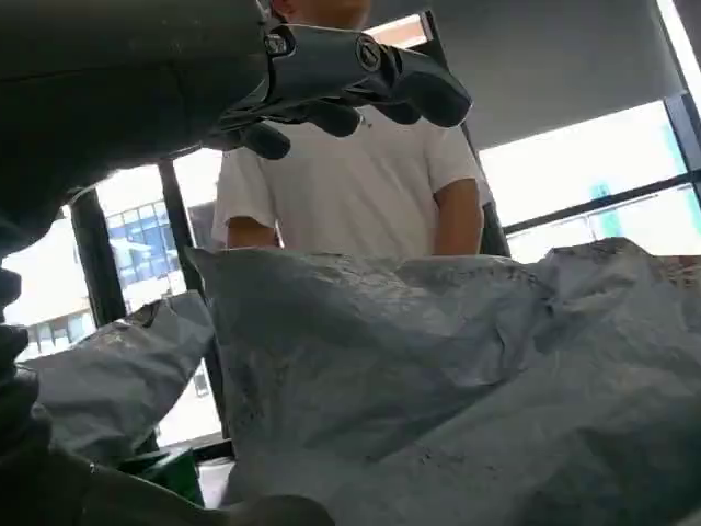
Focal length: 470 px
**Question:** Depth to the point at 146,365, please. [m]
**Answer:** Its depth is about 0.233m.

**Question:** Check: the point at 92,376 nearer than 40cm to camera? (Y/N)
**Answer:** Y

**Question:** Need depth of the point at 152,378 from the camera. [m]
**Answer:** Somewhere near 0.234m.

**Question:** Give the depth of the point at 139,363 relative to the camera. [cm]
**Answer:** 23.2cm, roughly.

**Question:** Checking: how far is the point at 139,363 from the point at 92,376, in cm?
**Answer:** Straight line: 2.1cm.

